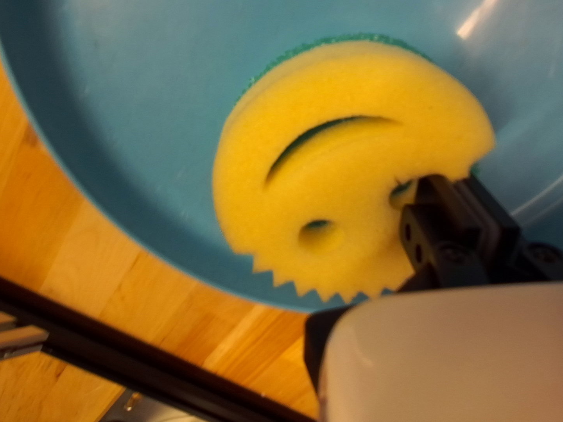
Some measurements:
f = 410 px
Query: As seen in the photo, which lies farther from the camera: the spot at pixel (52,284) or the spot at pixel (183,206)?
Result: The spot at pixel (52,284)
Query: For this image, determine the depth of the spot at pixel (46,55).
Result: Approx. 0.149 m
Query: please estimate depth for the spot at pixel (537,340)
Result: Approx. 0.069 m
Query: Distance to the spot at pixel (130,319) exceeds distance to the spot at pixel (456,374) by how much?
Result: Approx. 0.182 m
Query: How far do you reckon the spot at pixel (122,179) is from the spot at pixel (46,55)?
Result: Approx. 0.056 m
